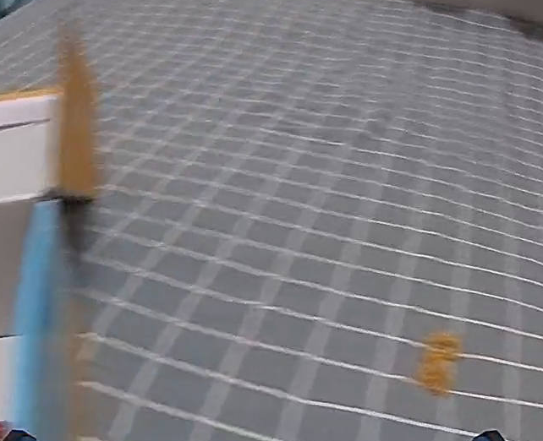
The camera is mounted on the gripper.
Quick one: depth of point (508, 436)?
Seen from the camera, point (508, 436) lies at a depth of 0.30m.

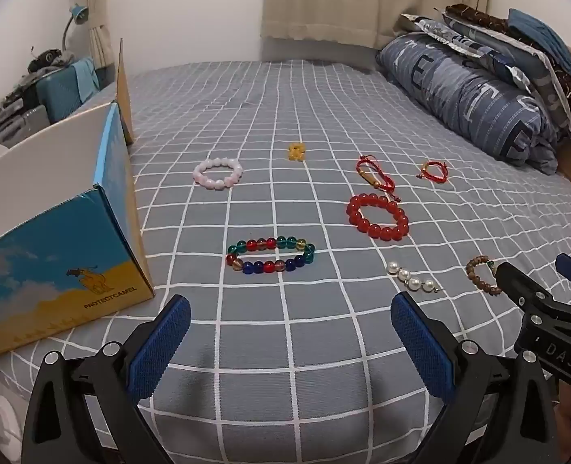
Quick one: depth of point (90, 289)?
Seen from the camera, point (90, 289) lies at a depth of 0.14m.

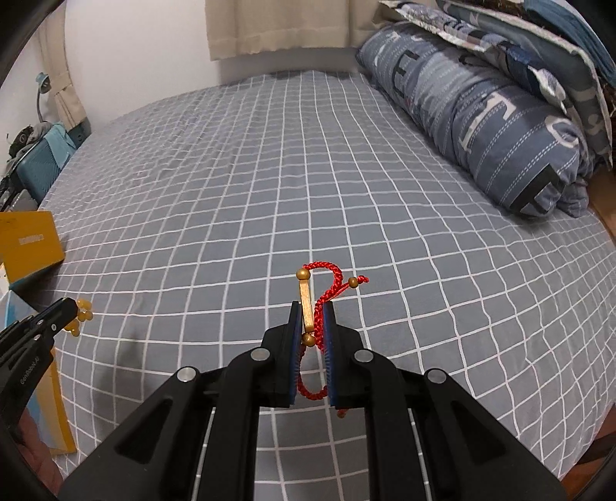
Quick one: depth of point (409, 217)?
Seen from the camera, point (409, 217) lies at a depth of 0.33m.

